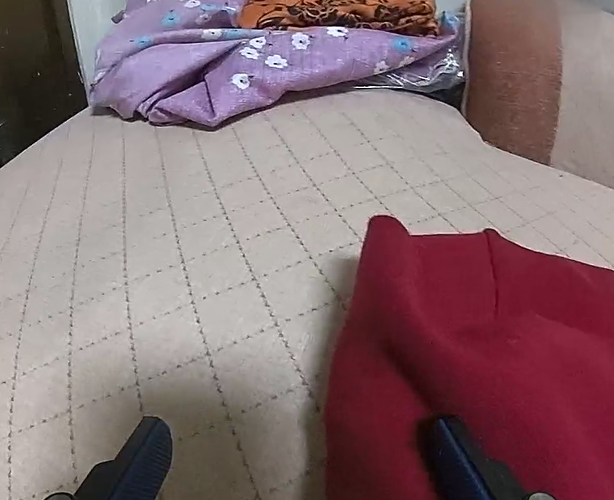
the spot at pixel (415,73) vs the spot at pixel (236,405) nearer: the spot at pixel (236,405)
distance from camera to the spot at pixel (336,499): 3.8 inches
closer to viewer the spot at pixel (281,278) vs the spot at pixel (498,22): the spot at pixel (281,278)
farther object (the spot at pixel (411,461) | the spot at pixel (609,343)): the spot at pixel (609,343)
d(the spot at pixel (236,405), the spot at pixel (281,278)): 3.0 inches
